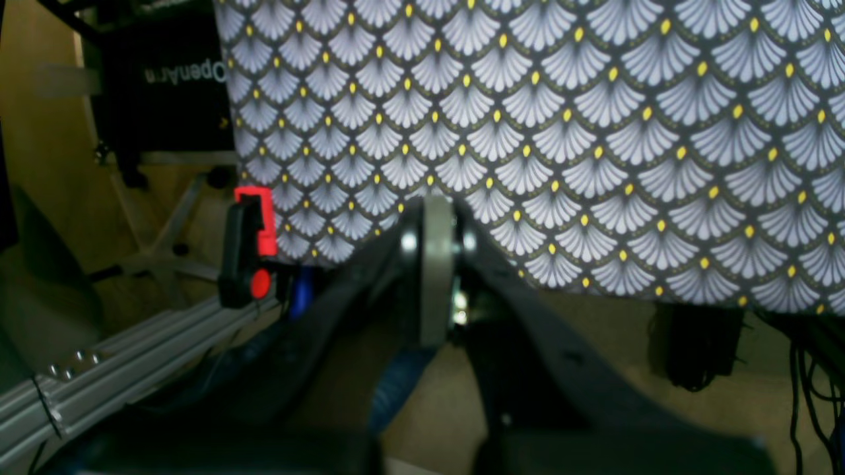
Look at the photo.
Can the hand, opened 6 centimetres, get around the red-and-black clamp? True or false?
True
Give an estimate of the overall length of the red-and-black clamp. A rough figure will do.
Approximately 9 centimetres
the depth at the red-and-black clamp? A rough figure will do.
Approximately 27 centimetres
